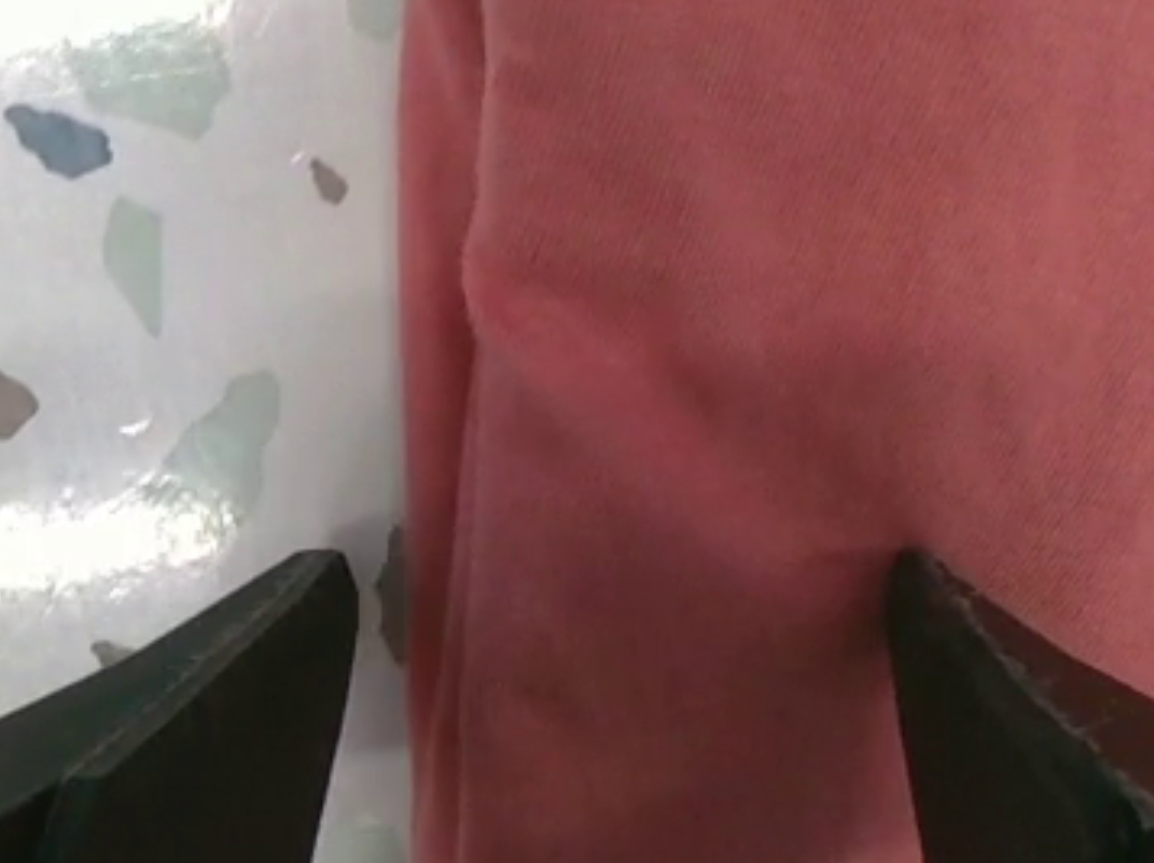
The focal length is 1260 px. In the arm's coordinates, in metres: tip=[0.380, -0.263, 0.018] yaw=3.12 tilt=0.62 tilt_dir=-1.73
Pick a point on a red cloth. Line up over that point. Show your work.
Red cloth: pixel (1048, 98)
Spot straight below the gripper: (617, 577)
Offset right in the picture: about 0.043 m
Offset up in the picture: about 0.056 m
Picture right, in the arm's axes = (cos(yaw), sin(yaw)) = (cos(3.12), sin(3.12)) = (-1.000, 0.022)
Picture up, in the arm's axes = (-sin(yaw), cos(yaw)) = (-0.022, -1.000)
Move = offset right * picture right + offset up * picture up = 0.043 * (-1.000, 0.022) + 0.056 * (-0.022, -1.000) = (-0.044, -0.055) m
Goal = tip + move = (0.380, -0.263) + (-0.044, -0.055) = (0.336, -0.318) m
Length of the move = sqrt((-0.044)^2 + (-0.055)^2) = 0.070 m
Lined up already (within 0.02 m)? 0.070 >= 0.02, so no
